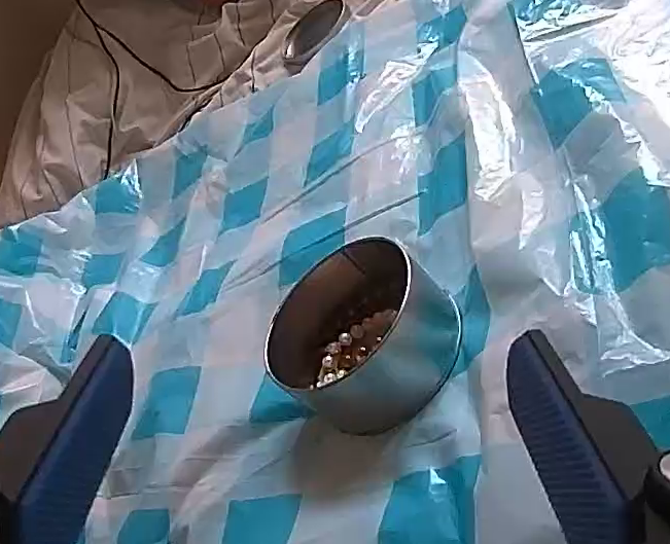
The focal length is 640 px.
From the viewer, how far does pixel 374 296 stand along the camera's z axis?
36.3 cm

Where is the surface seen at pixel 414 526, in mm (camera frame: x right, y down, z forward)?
(35, 115, 267)

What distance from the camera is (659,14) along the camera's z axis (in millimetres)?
330

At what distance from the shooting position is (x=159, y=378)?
1.523 feet

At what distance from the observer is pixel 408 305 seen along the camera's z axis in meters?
0.305

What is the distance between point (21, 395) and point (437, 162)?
444mm

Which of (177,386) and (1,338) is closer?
(177,386)

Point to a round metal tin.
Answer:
(364, 335)

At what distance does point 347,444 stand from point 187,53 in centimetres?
73.0

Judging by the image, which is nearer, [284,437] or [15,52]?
[284,437]

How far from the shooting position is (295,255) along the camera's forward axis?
0.467 metres

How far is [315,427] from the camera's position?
14.31 inches

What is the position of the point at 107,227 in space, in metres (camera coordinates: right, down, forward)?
(-0.274, -0.049, 0.729)

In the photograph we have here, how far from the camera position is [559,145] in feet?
1.092

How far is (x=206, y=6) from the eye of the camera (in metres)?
0.911

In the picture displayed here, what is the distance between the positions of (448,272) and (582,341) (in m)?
0.118

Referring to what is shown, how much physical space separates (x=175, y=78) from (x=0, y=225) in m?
0.347

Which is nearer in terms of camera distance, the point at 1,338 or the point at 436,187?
the point at 436,187
